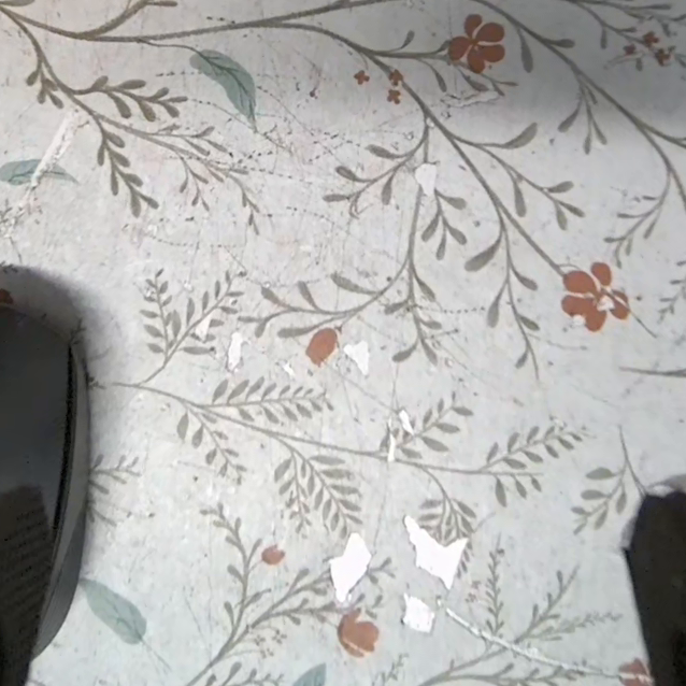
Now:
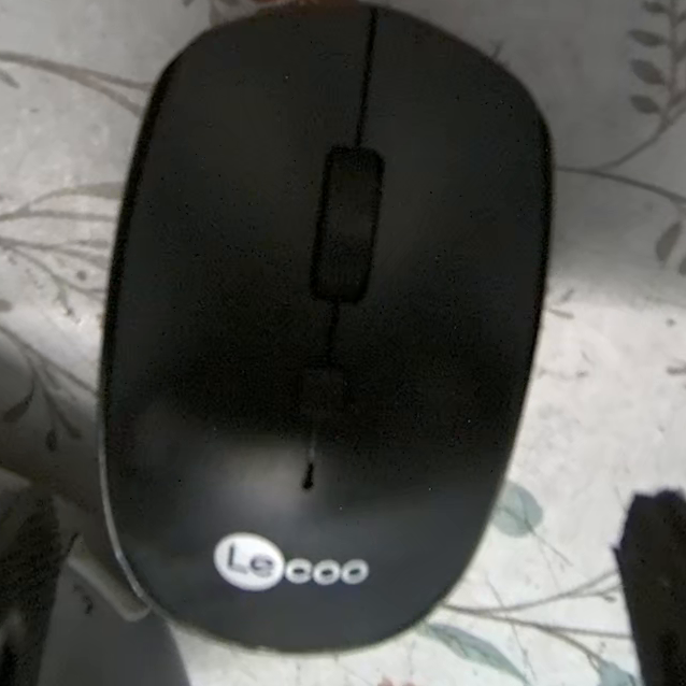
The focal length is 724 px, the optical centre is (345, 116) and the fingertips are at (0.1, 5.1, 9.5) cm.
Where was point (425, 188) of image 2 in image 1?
[8, 386]
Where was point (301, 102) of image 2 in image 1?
out of view
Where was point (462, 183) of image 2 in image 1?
[25, 384]
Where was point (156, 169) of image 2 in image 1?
out of view
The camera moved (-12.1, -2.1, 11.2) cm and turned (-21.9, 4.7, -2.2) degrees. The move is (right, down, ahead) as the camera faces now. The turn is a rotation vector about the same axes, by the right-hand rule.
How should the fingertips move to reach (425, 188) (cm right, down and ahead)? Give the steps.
Same point in image 1: (8, 386)
Lens distortion: small
With the camera's turn undone = (8, 386) rotated by (21.9, -4.7, 2.2) degrees = (-49, 89)
Disparity in x = -49 - 425 = -474 px
Pixels from centre = -49 - 345 = -394 px
Depth = (focal length · move right - pixels from centre · move ahead) / disparity = (724 · (-12.1) - (-394) · 11.2) / (-474) = (-8760.4 - (-4412.8)) / (-474) = -4347.6 / (-474) = 9.2 cm
Right of the camera = (x - centre x) · depth / focal length = (425 - 345) · 9.2 / 724 = 1.0 cm
Down from the camera = (y - centre y) · depth / focal length = (188 - 116) · 9.2 / 724 = 0.9 cm
Offset = (right, down, depth) - fingertips = (1.0, 0.9, 9.2) - (0.1, 5.1, 9.5) = (0.9, -4.2, -0.3) cm
Between the fingers? no
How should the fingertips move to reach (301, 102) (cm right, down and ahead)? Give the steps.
Same point in image 1: out of view, so can't triangulate
Depth ≈ 8.8 cm
Right of the camera = (x - centre x) · depth / focal length = (301 - 345) · 8.8 / 724 = -0.5 cm
Down from the camera = (y - centre y) · depth / focal length = (102 - 116) · 8.8 / 724 = -0.2 cm
Offset = (right, down, depth) - fingertips = (-0.5, -0.2, 8.8) - (0.1, 5.1, 9.5) = (-0.6, -5.3, -0.7) cm
Between the fingers? no
